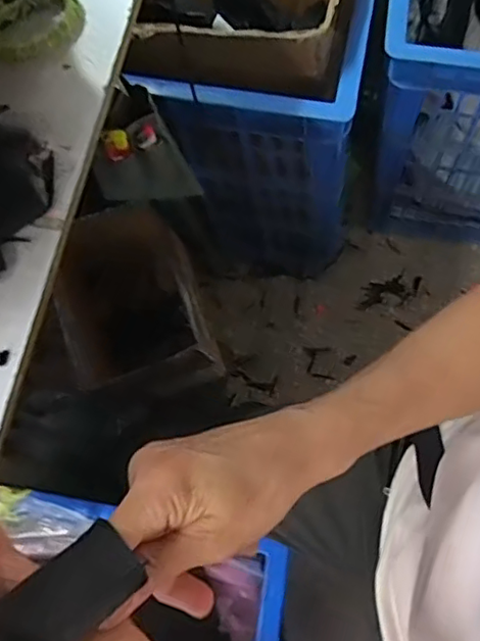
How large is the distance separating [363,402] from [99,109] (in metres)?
0.332

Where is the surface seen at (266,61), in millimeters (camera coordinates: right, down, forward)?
(34, -303, 713)

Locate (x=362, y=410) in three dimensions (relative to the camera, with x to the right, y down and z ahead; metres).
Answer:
(0.064, 0.046, 0.310)

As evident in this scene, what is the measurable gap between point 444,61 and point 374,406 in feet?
1.821

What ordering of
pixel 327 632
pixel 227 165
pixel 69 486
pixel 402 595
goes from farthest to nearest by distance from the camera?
pixel 327 632 > pixel 227 165 > pixel 69 486 > pixel 402 595

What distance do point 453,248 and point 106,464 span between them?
764 millimetres

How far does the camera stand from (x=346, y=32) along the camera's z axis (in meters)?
0.759

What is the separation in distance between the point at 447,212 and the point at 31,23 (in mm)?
788

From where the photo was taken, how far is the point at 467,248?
112.7 centimetres

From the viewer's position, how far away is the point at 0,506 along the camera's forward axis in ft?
2.196

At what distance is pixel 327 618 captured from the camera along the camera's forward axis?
0.994 metres

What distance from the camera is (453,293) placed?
111.4 cm

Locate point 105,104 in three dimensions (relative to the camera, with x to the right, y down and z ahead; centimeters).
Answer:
(-10.5, -17.4, 50.4)

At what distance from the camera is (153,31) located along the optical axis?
27.34 inches

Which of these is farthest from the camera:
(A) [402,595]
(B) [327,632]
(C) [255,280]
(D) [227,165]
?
(C) [255,280]

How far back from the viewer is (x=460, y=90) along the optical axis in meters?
0.759

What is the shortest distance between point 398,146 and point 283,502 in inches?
30.30

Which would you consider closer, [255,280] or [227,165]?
[227,165]

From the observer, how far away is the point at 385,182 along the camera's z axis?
3.364 ft

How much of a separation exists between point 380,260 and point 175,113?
0.529 metres

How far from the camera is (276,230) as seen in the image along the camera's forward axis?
3.406ft

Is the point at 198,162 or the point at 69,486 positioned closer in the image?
the point at 69,486
